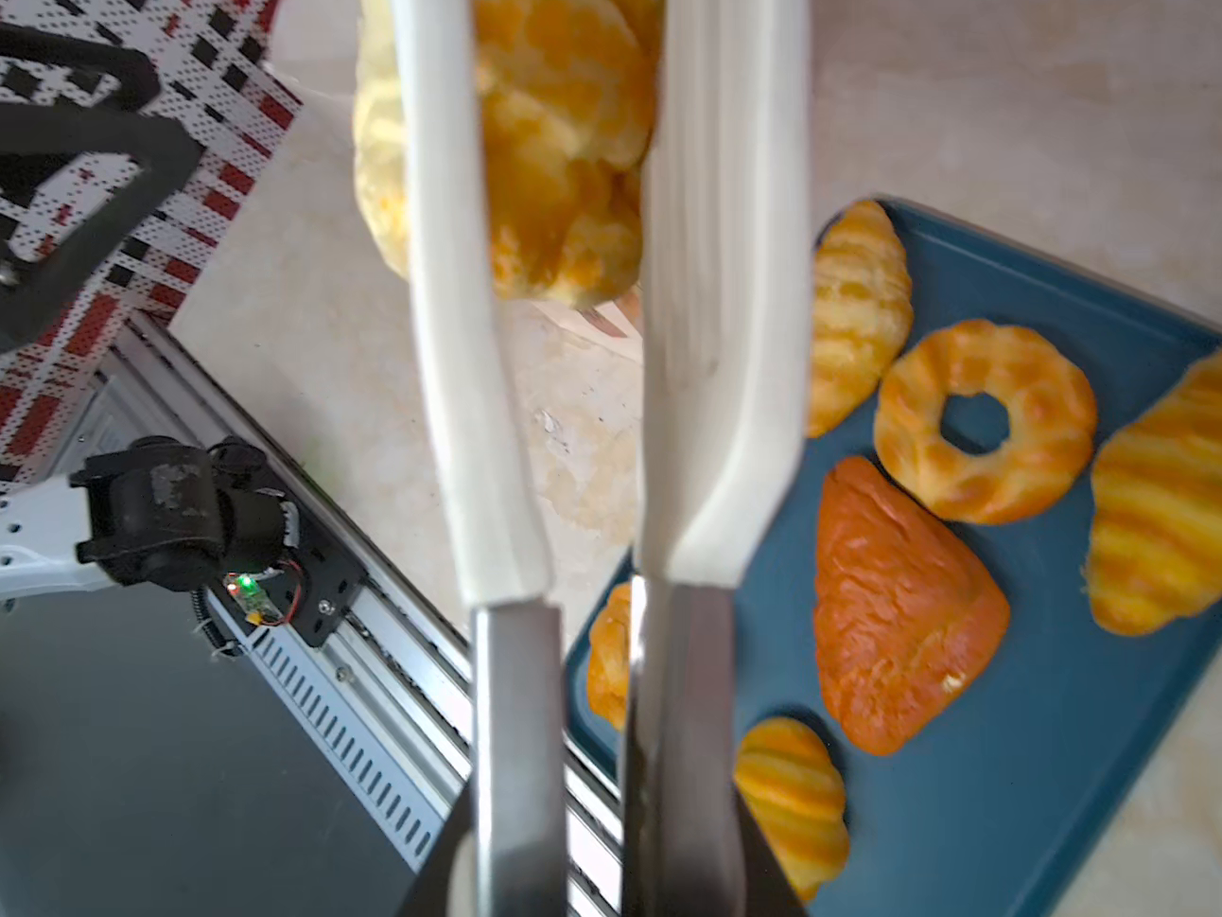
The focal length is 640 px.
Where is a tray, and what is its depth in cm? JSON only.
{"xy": [982, 814], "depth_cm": 33.2}
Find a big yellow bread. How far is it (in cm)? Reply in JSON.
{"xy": [1195, 475], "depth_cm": 28.8}
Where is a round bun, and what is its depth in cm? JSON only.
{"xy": [975, 357], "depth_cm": 34.8}
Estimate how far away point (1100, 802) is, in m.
0.314
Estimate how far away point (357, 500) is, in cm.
52.0
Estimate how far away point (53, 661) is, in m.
0.611
